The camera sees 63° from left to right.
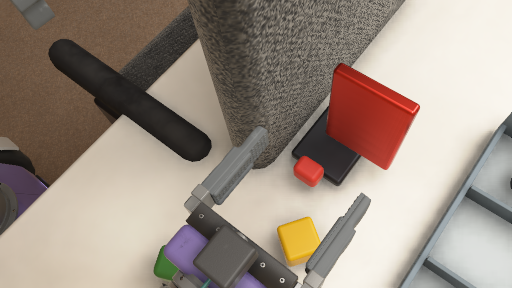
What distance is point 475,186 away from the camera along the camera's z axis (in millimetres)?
571

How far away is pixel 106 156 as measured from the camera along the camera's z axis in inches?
27.11

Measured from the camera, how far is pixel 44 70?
1735mm

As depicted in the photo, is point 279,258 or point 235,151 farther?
point 279,258

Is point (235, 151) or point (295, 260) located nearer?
point (235, 151)

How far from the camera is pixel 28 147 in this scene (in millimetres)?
1578

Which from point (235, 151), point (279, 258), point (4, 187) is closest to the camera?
point (235, 151)

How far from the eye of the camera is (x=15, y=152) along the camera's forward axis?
1321mm

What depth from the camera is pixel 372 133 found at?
0.535 metres

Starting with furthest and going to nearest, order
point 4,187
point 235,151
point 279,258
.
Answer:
1. point 4,187
2. point 279,258
3. point 235,151

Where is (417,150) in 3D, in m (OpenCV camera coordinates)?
(0.248, 0.010, 0.646)

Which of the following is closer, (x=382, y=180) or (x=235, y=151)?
(x=235, y=151)

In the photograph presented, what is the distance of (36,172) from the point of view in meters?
1.529

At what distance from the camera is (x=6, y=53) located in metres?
1.795

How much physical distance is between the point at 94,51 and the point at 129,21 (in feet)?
0.657

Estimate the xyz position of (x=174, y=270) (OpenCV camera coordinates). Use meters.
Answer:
(-0.107, 0.166, 0.553)

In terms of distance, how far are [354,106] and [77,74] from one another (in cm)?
51.0

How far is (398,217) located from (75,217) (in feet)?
1.587

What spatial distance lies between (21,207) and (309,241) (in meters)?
0.852

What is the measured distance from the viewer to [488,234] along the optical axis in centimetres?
57.1

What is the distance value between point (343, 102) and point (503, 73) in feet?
1.147

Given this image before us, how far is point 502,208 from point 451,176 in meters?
0.083

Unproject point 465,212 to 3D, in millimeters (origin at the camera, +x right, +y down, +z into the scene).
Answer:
(292, 95, 586)
